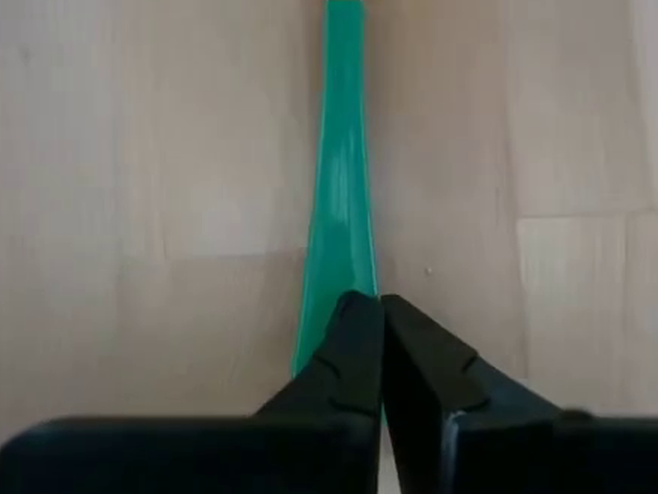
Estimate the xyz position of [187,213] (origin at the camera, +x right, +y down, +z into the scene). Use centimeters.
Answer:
(-3.1, -0.7, 10.7)

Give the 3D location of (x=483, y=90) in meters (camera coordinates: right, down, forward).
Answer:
(0.034, -0.034, 0.106)

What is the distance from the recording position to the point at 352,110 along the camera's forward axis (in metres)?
0.103

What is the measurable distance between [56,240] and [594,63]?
0.124 metres

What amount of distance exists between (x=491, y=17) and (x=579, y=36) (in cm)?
2.0

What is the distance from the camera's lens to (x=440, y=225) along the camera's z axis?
106mm

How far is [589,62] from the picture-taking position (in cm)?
10.6

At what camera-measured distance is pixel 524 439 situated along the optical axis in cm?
4.5

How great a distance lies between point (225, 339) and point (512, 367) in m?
0.062

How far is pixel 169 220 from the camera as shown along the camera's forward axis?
10.7 centimetres

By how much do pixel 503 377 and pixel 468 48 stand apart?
7.3 cm

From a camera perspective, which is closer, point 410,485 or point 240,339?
point 410,485

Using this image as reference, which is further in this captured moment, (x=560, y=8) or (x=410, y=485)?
(x=560, y=8)

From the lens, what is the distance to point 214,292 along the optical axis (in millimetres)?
106

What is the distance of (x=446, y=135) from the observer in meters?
0.106

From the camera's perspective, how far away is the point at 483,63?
107mm

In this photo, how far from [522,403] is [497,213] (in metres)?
0.053

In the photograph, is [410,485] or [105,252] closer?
[410,485]

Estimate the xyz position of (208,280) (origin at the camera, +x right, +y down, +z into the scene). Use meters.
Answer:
(-0.026, 0.007, 0.106)

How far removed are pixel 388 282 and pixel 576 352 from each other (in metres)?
0.043

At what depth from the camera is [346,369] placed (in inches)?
2.82
